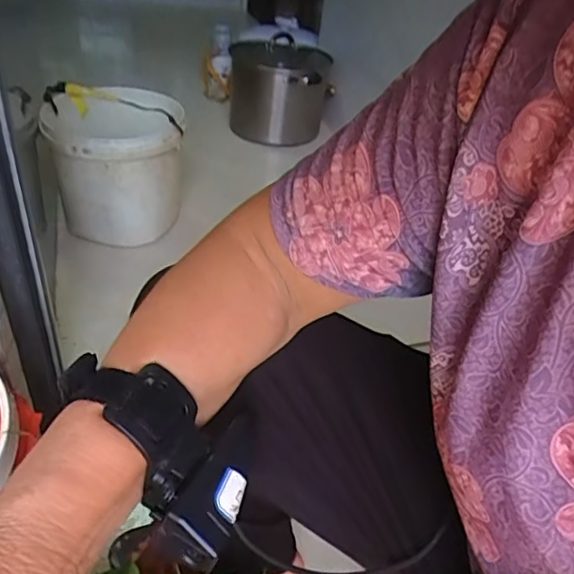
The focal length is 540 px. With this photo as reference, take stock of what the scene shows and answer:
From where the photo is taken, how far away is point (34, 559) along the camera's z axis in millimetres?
189

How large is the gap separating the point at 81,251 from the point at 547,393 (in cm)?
104.3

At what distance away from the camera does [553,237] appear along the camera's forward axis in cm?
19.8

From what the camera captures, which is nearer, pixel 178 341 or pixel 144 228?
pixel 178 341

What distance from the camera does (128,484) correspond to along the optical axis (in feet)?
0.755

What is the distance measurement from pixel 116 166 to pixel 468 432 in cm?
88.7

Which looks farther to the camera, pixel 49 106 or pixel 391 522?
pixel 49 106

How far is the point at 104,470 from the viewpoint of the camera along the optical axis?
219mm

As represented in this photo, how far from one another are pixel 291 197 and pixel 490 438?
149 millimetres

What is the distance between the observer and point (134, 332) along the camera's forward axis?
0.891 feet

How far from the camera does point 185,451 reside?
0.852 feet

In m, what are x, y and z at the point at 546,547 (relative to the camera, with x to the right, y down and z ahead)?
(0.107, 0.107, 0.222)

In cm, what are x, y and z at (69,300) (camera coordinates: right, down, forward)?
(-37.8, 2.3, 94.1)

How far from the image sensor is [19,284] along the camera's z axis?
621mm

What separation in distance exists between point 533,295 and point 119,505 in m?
0.189

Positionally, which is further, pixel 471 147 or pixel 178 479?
pixel 178 479

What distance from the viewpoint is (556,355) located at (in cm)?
20.0

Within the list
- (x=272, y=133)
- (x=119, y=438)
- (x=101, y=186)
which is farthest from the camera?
(x=272, y=133)

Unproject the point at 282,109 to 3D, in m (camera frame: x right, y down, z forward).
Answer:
(-0.013, -0.510, 1.553)

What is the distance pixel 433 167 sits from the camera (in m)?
0.228

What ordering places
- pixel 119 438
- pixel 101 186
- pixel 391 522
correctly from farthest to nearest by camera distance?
pixel 101 186 > pixel 391 522 > pixel 119 438

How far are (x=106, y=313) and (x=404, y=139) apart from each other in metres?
0.782

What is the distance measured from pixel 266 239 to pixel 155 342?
8.1 cm
